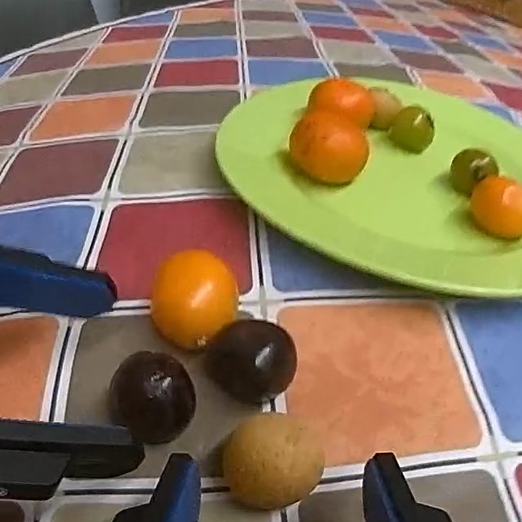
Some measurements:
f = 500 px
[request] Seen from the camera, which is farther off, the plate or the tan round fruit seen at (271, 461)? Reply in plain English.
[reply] The plate, I'd say.
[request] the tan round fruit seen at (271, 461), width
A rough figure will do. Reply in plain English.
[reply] 3 cm, roughly.
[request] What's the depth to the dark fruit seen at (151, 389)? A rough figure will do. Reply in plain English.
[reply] It's 14 cm away.
